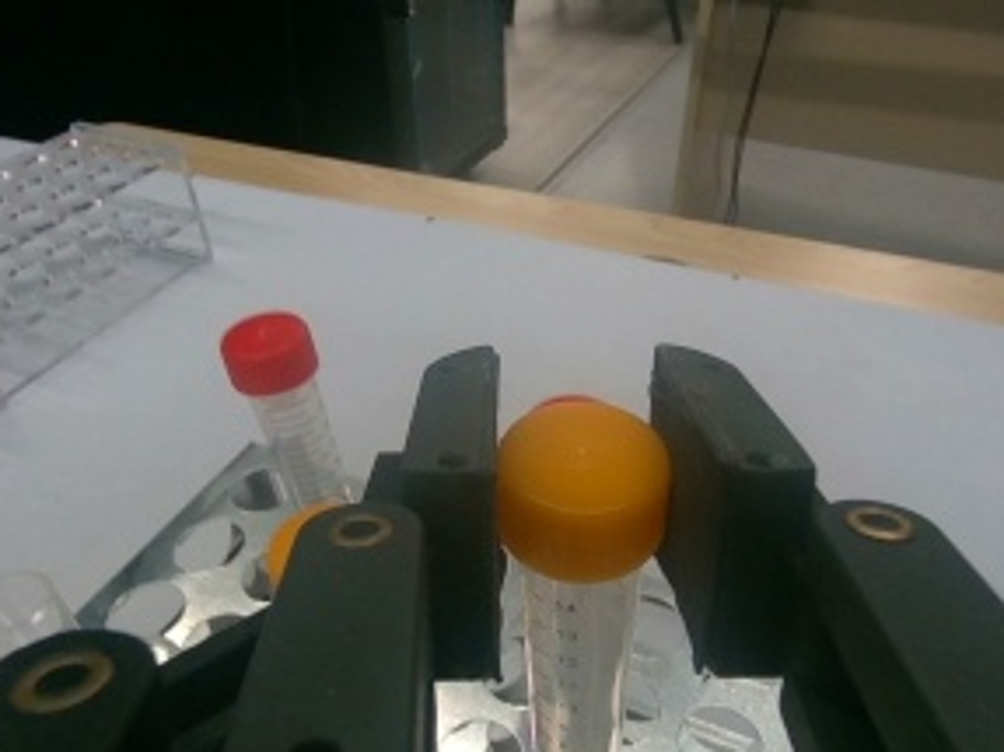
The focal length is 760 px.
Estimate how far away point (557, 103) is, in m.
2.682
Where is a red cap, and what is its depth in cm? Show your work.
Location: (271, 358)
Endpoints: (229, 367), (309, 340)
Span in the image = √((309 - 229)² + (367 - 340)²) = 84 px
Physical span ≈ 1.9 cm
Depth = focal length · physical span / span in the image = 760 · 1.9 / 84 = 17.2 cm
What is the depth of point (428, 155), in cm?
182.1
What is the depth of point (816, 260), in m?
0.502
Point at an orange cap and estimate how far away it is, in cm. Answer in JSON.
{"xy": [585, 463], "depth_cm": 9.0}
